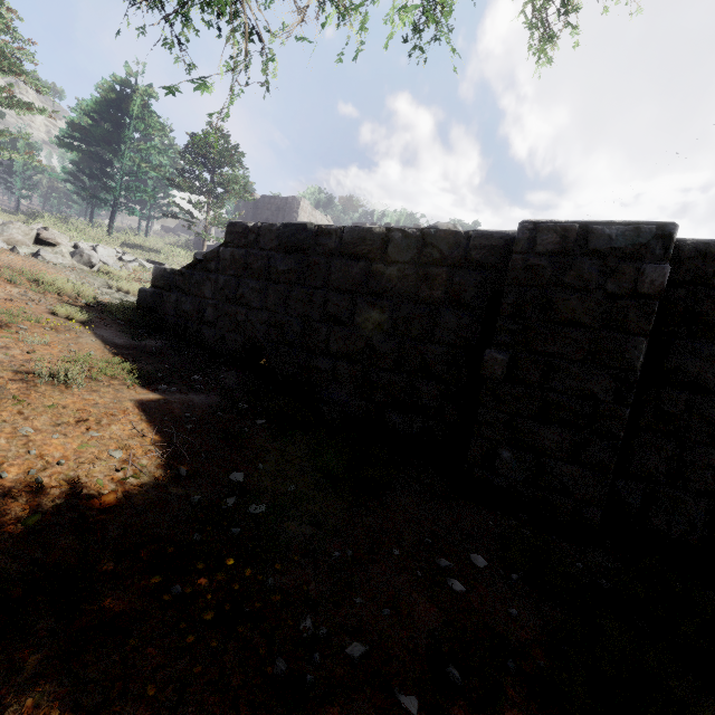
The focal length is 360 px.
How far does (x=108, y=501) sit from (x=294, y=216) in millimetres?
29386

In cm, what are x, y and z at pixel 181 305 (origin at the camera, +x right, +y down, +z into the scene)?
(-329, -97, 668)

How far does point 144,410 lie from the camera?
3.69 meters

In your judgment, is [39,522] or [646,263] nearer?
[39,522]

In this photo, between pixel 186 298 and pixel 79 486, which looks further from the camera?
pixel 186 298

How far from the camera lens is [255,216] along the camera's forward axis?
101 feet

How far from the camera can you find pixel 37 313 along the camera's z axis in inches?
203

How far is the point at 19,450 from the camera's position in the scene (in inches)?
99.2

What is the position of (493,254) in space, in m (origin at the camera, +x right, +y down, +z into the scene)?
(1.58, -1.20, 4.16)

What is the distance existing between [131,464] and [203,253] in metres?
4.66

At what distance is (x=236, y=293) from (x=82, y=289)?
3.49 meters

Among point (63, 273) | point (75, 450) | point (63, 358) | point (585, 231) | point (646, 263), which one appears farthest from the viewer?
point (63, 273)

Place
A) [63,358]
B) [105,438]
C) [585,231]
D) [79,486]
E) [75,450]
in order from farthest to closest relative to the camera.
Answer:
[63,358] > [585,231] > [105,438] > [75,450] > [79,486]

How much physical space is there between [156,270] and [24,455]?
5295 millimetres

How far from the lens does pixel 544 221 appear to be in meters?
3.60

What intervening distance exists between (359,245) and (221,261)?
2686 mm

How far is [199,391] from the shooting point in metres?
4.62

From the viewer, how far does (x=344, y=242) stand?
5059 mm

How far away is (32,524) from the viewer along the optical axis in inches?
82.3

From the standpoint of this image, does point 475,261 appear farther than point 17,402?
Yes

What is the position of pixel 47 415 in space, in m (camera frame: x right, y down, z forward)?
(-2.62, 0.49, 3.02)

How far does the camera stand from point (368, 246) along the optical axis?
489 centimetres

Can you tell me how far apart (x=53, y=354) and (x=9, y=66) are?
19304 mm
